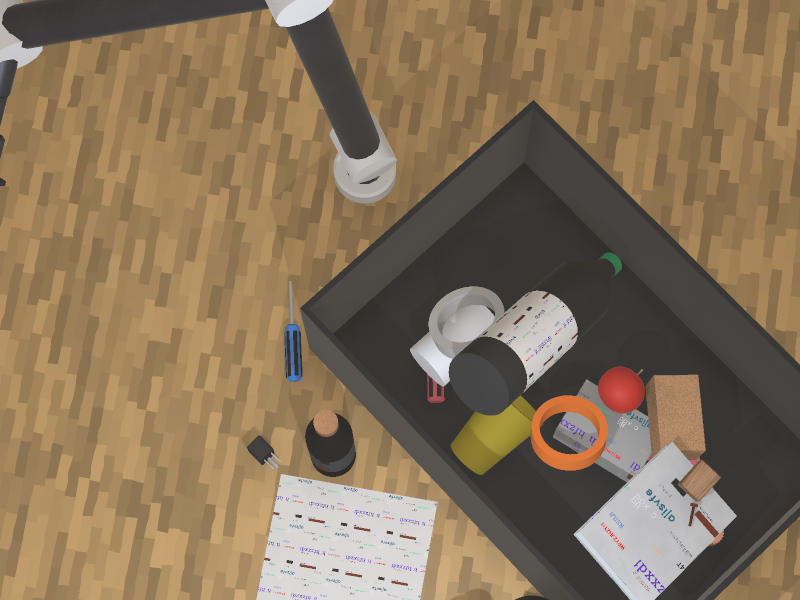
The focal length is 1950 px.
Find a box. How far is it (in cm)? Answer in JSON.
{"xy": [675, 414], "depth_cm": 247.2}
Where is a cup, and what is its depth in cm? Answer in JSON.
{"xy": [493, 436], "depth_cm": 248.8}
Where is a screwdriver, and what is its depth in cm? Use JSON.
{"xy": [293, 346], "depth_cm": 259.5}
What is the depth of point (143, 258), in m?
2.648
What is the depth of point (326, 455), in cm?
243.0
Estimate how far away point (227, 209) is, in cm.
266.5
